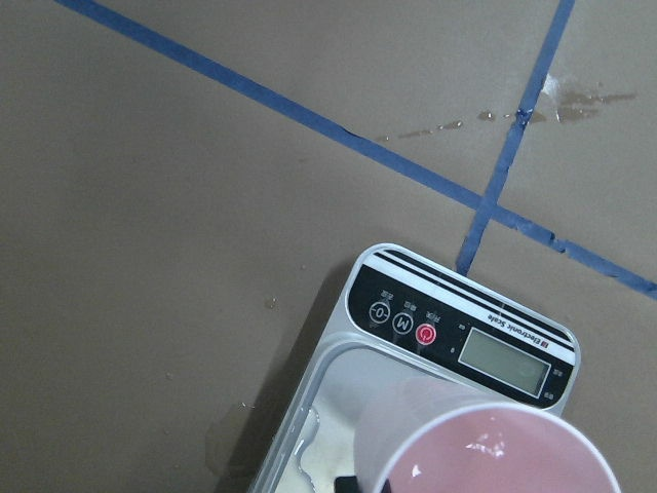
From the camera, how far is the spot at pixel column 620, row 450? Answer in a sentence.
Along the camera's viewing axis, the spot at pixel column 620, row 450 is 12.0 inches out.
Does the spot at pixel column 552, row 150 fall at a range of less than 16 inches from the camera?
yes
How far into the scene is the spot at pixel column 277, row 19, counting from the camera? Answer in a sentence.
The camera is separated from the spot at pixel column 277, row 19 by 11.1 inches.
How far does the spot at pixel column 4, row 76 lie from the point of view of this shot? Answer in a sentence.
From the lens, the spot at pixel column 4, row 76 is about 10.1 inches away.
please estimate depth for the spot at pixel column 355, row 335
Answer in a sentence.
Relative to the camera, the spot at pixel column 355, row 335 sits at a depth of 10.2 inches.
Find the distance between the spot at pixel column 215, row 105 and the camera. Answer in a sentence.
The camera is separated from the spot at pixel column 215, row 105 by 10.8 inches.
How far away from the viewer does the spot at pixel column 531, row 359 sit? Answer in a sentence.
From where the picture was taken, the spot at pixel column 531, row 359 is about 10.8 inches away.
